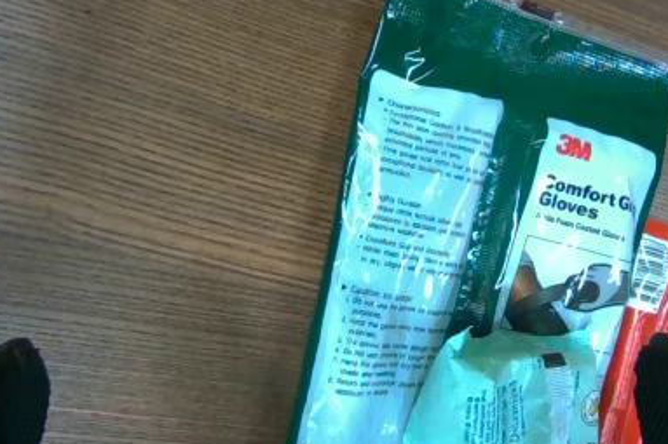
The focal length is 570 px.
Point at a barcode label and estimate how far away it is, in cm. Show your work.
Pixel: (653, 255)
Opposite edges: (644, 311), (657, 239)
Apparent span = √((657 − 644)² + (311 − 239)²) = 73 px
True span ≈ 3.1 cm
Distance from the camera = focal length × true span ÷ apparent span = 570 × 3.1 ÷ 73 = 24.2 cm
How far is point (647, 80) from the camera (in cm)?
23.6
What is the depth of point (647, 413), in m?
0.084
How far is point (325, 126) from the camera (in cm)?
20.8
